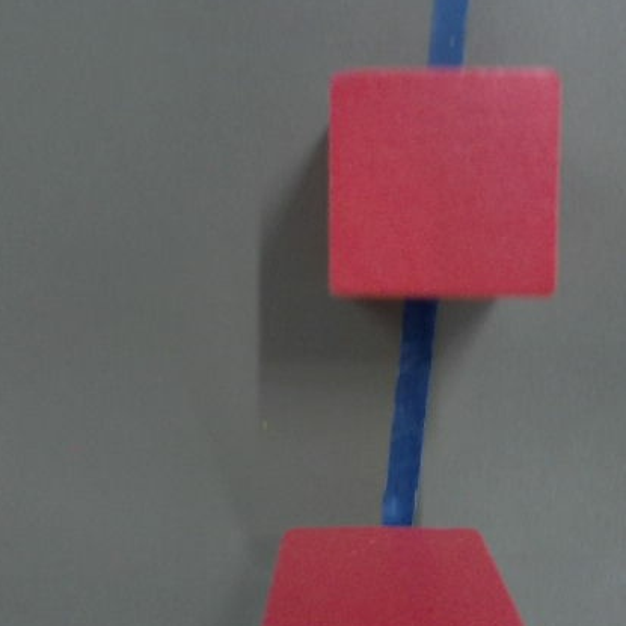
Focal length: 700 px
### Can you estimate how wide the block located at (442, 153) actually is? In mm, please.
46

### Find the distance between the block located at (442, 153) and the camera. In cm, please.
14.1

